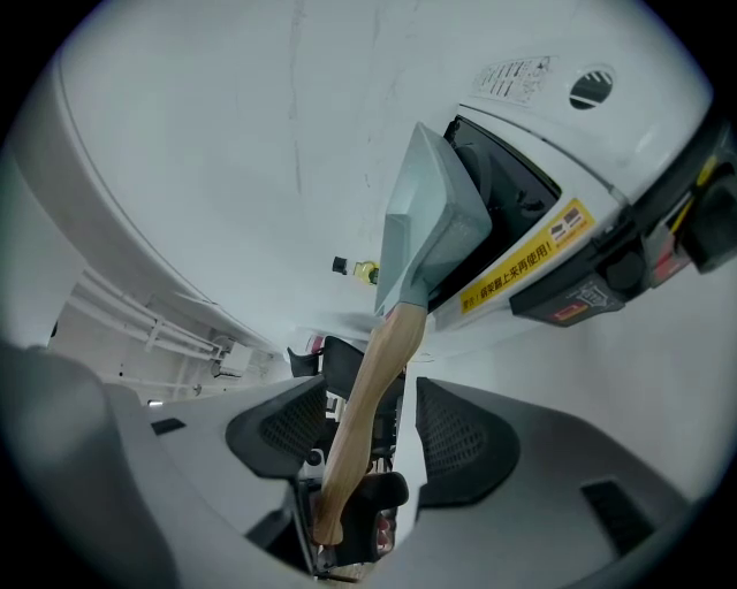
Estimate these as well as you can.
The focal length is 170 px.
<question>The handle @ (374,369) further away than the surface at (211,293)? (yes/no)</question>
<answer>no</answer>
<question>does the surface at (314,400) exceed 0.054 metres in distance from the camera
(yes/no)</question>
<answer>yes</answer>
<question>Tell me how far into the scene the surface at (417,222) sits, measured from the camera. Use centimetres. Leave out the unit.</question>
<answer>24</answer>
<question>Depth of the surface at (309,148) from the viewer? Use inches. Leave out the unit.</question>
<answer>9</answer>
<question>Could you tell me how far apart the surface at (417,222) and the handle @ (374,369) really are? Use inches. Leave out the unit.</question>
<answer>8</answer>
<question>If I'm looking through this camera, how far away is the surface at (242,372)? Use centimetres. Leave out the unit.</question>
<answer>307</answer>
